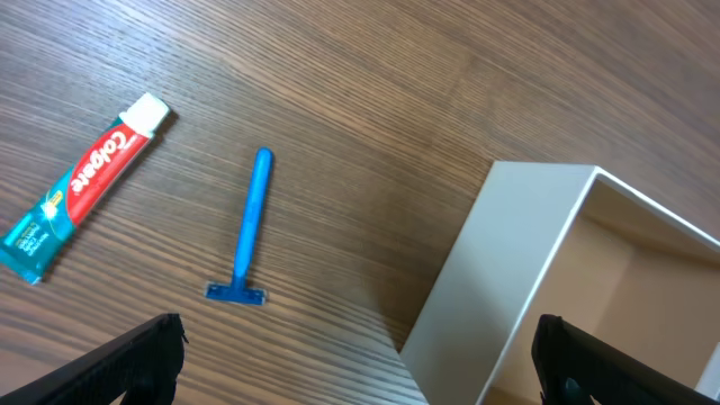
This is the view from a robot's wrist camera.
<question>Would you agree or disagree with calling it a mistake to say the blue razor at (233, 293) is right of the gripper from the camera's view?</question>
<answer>agree</answer>
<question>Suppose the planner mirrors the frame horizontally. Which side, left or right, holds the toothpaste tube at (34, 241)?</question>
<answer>right</answer>
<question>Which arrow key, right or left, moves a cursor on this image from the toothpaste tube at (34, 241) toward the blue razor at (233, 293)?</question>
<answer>right</answer>
